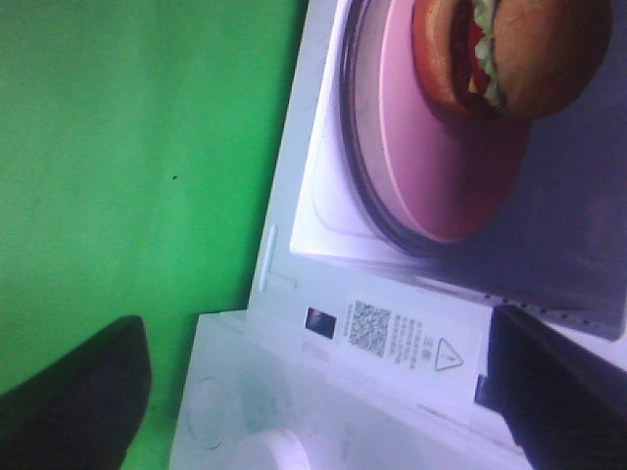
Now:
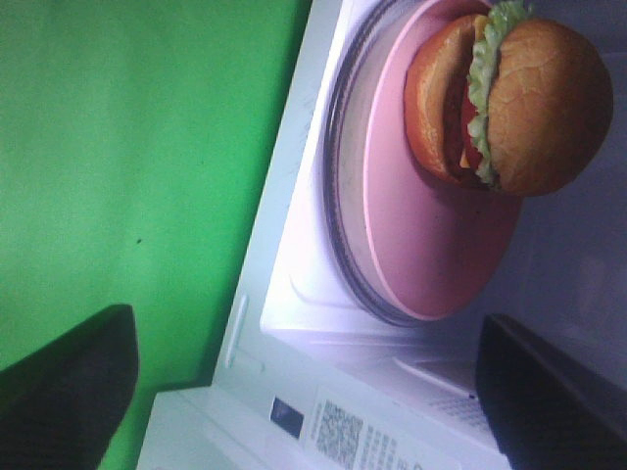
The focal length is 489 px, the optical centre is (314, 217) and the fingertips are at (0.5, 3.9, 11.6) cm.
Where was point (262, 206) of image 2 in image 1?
[284, 140]
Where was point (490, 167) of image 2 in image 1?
[497, 89]
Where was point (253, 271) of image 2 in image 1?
[279, 202]
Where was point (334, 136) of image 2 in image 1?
[349, 69]
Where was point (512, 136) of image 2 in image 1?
[517, 55]
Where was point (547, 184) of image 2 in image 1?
[552, 102]
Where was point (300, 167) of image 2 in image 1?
[318, 101]
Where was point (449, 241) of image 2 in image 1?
[459, 174]
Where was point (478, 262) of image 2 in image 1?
[487, 194]
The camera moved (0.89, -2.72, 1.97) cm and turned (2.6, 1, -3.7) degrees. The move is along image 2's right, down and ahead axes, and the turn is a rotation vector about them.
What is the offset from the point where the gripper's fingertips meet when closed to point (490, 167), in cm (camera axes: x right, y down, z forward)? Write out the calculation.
Match in image 1: (497, 89)
Lens distortion: small
Without the rotation = (497, 89) rotated by (-2.6, -1, 3.7) degrees = (493, 125)
Disparity in y = 125 - 167 = -42 px
Pixels from centre = 125 - 217 = -92 px
Depth = (focal length × move down - pixels from centre × move ahead) / disparity = (489 × (-2.72) - (-92) × 1.97) / (-42) = (-1330.08 - (-181.24)) / (-42) = -1148.84 / (-42) = 27.4 cm
Right of the camera = (x - centre x) × depth / focal length = (490 - 314) × 27.4 / 489 = 9.9 cm
Down from the camera = (y - centre y) × depth / focal length = (167 - 217) × 27.4 / 489 = -2.8 cm
From the fingertips = (right, down, depth) - fingertips = (9.9, -2.8, 27.4) - (0.5, 3.9, 11.6) = (9.4, -6.7, 15.8) cm
Would the fingertips close on that exact spot? no
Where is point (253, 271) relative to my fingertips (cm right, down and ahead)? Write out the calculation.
Match in image 1: (279, 202)
Lens distortion: small
Without the rotation = (279, 202) rotated by (-2.6, -1, 3.7) degrees = (271, 222)
Disparity in y = 222 - 271 = -49 px
Pixels from centre = 222 - 217 = 5 px
Depth = (focal length × move down - pixels from centre × move ahead) / disparity = (489 × (-2.72) - 5 × 1.97) / (-49) = (-1330.08 - 9.85) / (-49) = -1339.93 / (-49) = 27.3 cm
Right of the camera = (x - centre x) × depth / focal length = (253 - 314) × 27.3 / 489 = -3.4 cm
Down from the camera = (y - centre y) × depth / focal length = (271 - 217) × 27.3 / 489 = 3.0 cm
From the fingertips = (right, down, depth) - fingertips = (-3.4, 3.0, 27.3) - (0.5, 3.9, 11.6) = (-3.9, -0.9, 15.7) cm
Would the fingertips close on that exact spot? no
